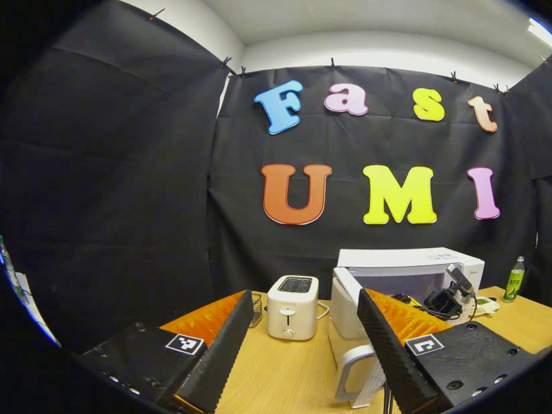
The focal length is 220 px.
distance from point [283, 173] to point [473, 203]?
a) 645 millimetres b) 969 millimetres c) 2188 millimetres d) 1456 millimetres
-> b)
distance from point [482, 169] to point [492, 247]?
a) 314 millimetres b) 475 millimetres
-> b)
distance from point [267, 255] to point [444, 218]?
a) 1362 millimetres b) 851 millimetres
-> b)
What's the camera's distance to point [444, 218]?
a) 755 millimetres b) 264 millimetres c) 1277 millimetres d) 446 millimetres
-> a)
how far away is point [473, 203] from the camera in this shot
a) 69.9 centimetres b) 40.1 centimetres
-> a)
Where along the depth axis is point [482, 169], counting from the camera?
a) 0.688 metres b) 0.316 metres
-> a)
